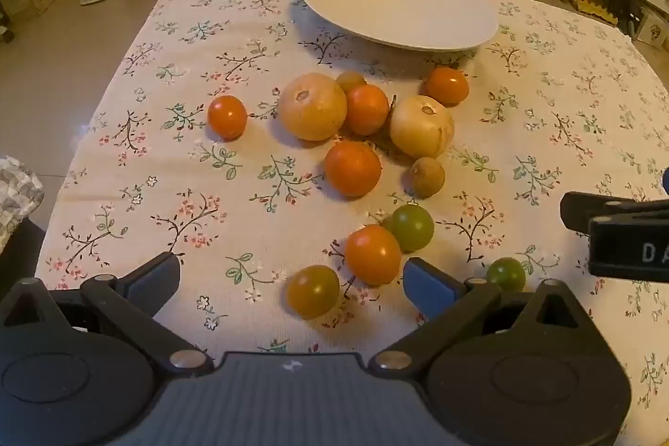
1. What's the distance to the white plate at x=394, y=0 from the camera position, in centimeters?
36.6 cm
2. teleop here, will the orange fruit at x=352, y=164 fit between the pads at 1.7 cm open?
no
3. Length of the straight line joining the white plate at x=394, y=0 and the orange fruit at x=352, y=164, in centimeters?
26.4 cm
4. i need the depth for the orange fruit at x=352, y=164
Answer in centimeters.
22.1 cm
